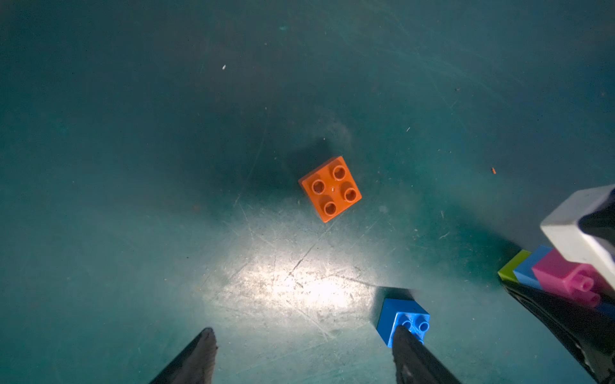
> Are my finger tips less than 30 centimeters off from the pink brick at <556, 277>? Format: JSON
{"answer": true}
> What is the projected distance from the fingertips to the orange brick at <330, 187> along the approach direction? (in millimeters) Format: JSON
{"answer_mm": 70}
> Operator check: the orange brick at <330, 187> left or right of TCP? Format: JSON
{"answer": "right"}
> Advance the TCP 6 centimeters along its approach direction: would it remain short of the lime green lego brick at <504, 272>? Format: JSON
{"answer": true}
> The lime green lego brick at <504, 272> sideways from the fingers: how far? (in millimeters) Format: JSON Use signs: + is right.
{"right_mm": 184}
